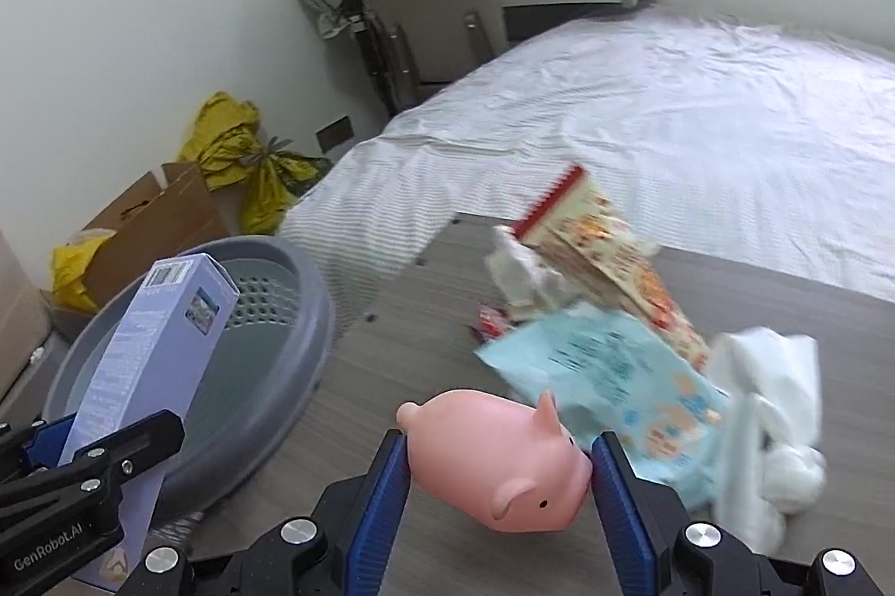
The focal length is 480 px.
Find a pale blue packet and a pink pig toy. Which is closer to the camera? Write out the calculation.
Pale blue packet: pixel (610, 375), depth ≈ 17.6 cm
Pink pig toy: pixel (502, 459), depth ≈ 10.5 cm
Comparison: 10.5 < 17.6
Closer to the camera: pink pig toy
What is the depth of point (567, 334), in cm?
20.0
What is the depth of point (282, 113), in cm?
136.5
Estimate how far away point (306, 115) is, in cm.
144.7
